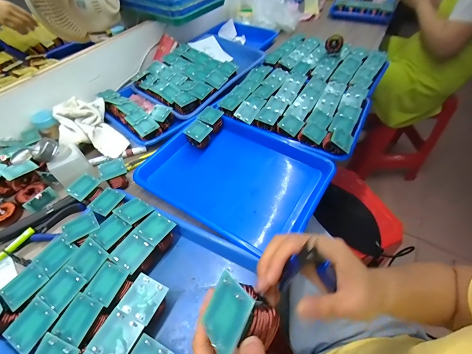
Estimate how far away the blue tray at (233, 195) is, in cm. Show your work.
Edge pixels: (160, 146), (306, 227)
Real span ≈ 33.4 cm
Apparent span = √((306 - 160)² + (227 - 146)²) = 167 px
Focal length ≈ 230 px
Distance from the camera = focal length × real span / apparent span = 230 × 33.4 / 167 = 46.0 cm
